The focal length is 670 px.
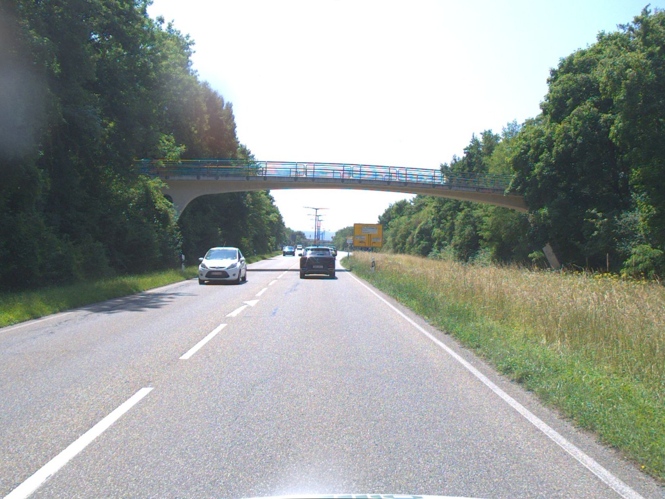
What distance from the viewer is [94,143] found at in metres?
30.2

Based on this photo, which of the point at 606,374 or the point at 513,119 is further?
the point at 513,119

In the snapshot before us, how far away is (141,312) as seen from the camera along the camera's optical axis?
1582 cm

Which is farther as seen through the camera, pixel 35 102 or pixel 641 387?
pixel 35 102

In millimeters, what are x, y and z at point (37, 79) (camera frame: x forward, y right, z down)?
(22654, -9959, -5475)

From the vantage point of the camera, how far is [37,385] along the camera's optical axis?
752 centimetres

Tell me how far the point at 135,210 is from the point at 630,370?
33.2 meters

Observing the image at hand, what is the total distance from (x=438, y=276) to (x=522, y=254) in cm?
3585

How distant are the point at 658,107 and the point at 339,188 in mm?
22508

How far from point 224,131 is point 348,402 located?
5541 cm

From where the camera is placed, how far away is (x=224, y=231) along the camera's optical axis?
61663 mm

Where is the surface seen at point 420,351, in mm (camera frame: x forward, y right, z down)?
(9980, 1304, 1441)

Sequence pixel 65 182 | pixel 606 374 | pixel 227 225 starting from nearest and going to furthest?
pixel 606 374, pixel 65 182, pixel 227 225

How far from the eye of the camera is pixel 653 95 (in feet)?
108

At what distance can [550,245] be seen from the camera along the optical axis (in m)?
50.4

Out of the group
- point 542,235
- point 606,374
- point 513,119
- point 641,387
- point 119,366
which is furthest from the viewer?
point 513,119

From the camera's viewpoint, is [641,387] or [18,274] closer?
[641,387]

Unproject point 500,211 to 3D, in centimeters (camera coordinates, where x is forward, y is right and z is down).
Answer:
(5805, 1454, -315)

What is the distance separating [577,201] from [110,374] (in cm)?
3627

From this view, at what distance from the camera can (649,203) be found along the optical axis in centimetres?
3124

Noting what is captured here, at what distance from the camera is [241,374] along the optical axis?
27.0 feet

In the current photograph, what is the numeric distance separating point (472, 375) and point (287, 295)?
1298cm

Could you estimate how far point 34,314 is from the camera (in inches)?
557
